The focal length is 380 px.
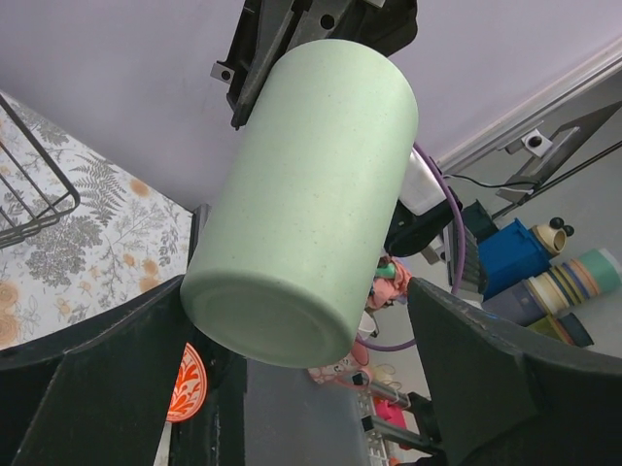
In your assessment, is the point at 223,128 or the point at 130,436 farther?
the point at 223,128

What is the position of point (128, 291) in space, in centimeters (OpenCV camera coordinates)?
(-26.4, 8.3, 57.3)

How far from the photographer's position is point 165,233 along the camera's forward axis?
711mm

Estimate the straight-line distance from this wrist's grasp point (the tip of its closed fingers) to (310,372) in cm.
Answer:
72.5

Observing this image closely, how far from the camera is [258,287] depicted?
110mm

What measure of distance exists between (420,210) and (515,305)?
2185mm

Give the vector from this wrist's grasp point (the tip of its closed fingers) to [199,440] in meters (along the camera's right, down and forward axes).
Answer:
(-0.144, 0.267, 0.379)

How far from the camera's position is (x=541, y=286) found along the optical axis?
2.27 m

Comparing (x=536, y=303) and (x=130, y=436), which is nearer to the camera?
(x=130, y=436)

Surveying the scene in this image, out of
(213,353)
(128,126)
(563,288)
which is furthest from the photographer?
(563,288)

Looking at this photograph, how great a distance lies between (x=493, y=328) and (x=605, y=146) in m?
3.18

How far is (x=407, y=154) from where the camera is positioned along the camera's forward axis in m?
0.15

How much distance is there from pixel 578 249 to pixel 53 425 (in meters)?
3.03

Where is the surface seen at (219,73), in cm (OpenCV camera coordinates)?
(-5.5, -10.8, 25.0)

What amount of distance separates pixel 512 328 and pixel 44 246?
1.885ft

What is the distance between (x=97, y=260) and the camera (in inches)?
22.04

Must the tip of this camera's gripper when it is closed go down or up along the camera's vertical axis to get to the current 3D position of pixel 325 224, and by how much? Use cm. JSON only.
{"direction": "up", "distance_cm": 2.2}

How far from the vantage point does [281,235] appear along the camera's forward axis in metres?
0.11

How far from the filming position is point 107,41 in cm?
60.2

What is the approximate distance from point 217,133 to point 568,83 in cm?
70.1

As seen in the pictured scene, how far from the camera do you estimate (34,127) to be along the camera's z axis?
60.0cm

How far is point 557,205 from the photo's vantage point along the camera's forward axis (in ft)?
8.53

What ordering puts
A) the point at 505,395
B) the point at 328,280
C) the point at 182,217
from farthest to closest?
the point at 182,217 → the point at 328,280 → the point at 505,395

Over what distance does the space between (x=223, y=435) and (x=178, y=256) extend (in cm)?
31.5

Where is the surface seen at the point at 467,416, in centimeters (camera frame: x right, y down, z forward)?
(3.8, 4.2, 8.7)

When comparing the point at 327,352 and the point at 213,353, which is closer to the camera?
the point at 327,352

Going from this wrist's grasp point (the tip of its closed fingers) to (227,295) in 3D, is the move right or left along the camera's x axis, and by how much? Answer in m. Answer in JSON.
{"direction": "left", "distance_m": 0.022}
